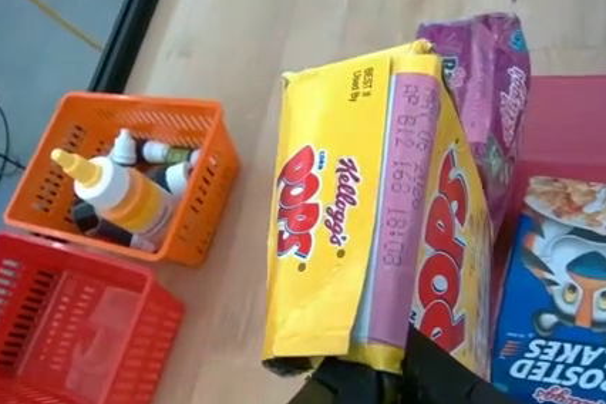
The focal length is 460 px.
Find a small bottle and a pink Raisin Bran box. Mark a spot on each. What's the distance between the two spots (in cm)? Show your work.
Small bottle: pixel (130, 201), depth ≈ 26.5 cm
Pink Raisin Bran box: pixel (481, 44), depth ≈ 18.2 cm
Difference across the image ≈ 18.5 cm
Depth difference = 26.5 - 18.2 = 8.3 cm
Distance = sqrt(difference across the image^2 + depth difference^2) = sqrt(18.5^2 + 8.3^2) = 20.3 cm
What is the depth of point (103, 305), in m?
0.35
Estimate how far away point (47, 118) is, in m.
1.75
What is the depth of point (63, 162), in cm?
23.7
